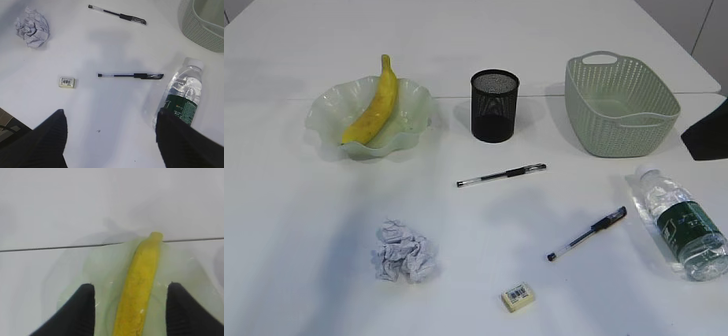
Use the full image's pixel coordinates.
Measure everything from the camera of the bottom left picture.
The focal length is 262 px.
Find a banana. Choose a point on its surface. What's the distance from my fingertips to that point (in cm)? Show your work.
Where the fingertips would meet: pixel (131, 302), depth ≈ 12.0 cm
Banana: pixel (137, 311), depth ≈ 34.5 cm
Ahead = object depth − fingertip depth = 34.5 − 12.0 = 22.5 cm
Right of the fingertips ≈ 1.2 cm
Down from the fingertips ≈ 7.1 cm
Straight-line distance = √(ahead² + right² + down²) = √(22.5² + 1.2² + 7.1²) = 23.6 cm
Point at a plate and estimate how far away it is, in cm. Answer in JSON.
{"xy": [190, 285], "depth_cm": 38.2}
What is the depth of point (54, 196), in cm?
42.0
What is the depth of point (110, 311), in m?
0.369
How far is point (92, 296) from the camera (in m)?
0.111
